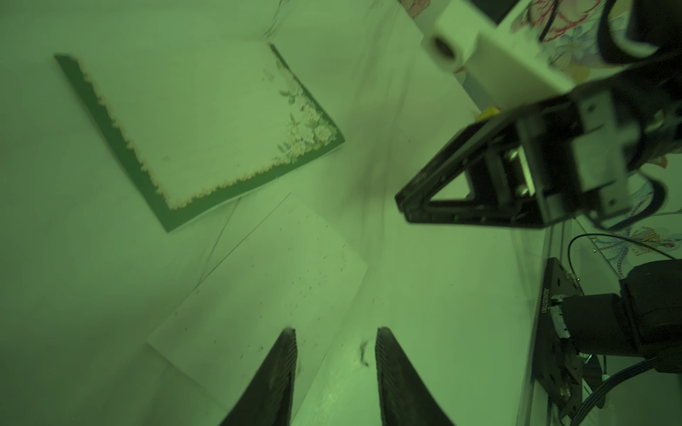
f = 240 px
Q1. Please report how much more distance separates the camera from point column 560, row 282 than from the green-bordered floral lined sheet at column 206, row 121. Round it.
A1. 0.17 m

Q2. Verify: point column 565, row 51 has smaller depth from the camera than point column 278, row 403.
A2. No

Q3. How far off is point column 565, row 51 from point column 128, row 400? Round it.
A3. 0.68 m

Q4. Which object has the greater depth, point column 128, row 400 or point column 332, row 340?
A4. Point column 332, row 340

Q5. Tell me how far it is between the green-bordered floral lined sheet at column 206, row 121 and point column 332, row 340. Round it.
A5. 0.18 m

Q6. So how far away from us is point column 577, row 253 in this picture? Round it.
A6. 0.45 m

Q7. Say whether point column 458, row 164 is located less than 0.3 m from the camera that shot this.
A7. Yes

